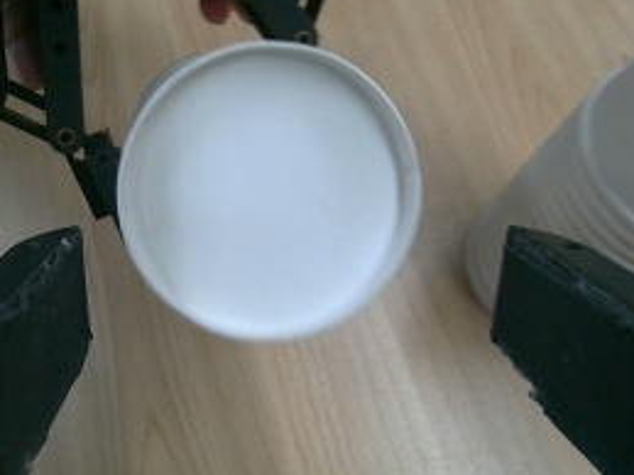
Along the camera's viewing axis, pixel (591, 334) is 7.9cm out.
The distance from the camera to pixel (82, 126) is 13.8cm.
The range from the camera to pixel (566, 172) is 17.6cm.
